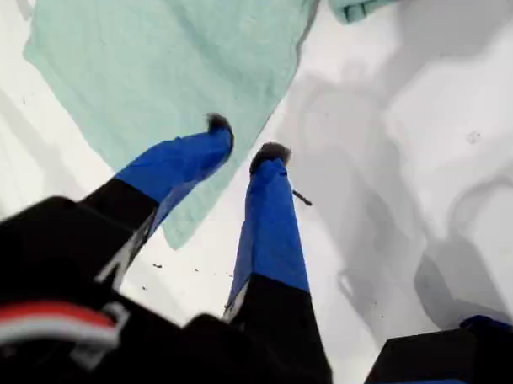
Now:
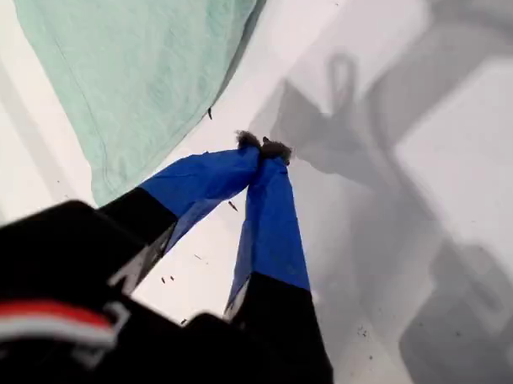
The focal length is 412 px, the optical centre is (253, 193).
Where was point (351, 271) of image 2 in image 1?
[371, 247]
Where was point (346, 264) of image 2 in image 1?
[367, 244]
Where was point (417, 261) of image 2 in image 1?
[410, 229]
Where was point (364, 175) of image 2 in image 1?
[369, 185]
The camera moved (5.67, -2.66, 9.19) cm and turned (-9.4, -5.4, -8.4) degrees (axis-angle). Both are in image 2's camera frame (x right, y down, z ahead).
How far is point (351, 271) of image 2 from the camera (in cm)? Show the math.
In image 1: (371, 247)
Lens distortion: small
With the camera's turn undone = (371, 247) rotated by (9.4, 5.4, 8.4) degrees = (408, 200)
Parallax in y = 200 - 271 = -71 px
Pixels from centre = 200 - 193 = 7 px
Depth = (focal length × move down - pixels from centre × move ahead) / parallax = (412 × (-2.66) - 7 × 9.19) / (-71) = (-1095.92 - 64.33) / (-71) = -1160.25 / (-71) = 16.3 cm
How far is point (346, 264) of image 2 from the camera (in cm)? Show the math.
In image 1: (367, 244)
Lens distortion: small
With the camera's turn undone = (367, 244) rotated by (9.4, 5.4, 8.4) degrees = (405, 196)
Parallax in y = 196 - 264 = -68 px
Pixels from centre = 196 - 193 = 3 px
Depth = (focal length × move down - pixels from centre × move ahead) / parallax = (412 × (-2.66) - 3 × 9.19) / (-68) = (-1095.92 - 27.57) / (-68) = -1123.49 / (-68) = 16.5 cm
